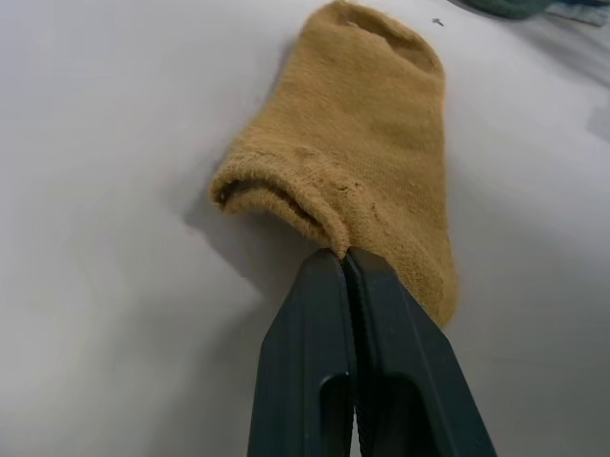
The camera sees the cuff at (283, 196) at a depth of 10.5 cm.
The camera sees the surface at (381, 349) at a depth of 6.2 cm.
The camera sees the surface at (173, 247) at a depth of 11.1 cm.
The camera sees the surface at (335, 154) at a depth of 13.6 cm.
The camera sees the surface at (181, 228) at a depth of 11.5 cm.
The camera sees the surface at (179, 324) at a depth of 10.0 cm.
A straight line from the cuff at (283, 196) to the surface at (381, 349) would be 5.5 cm long.
The surface at (402, 232) sits 11.7 cm from the camera.
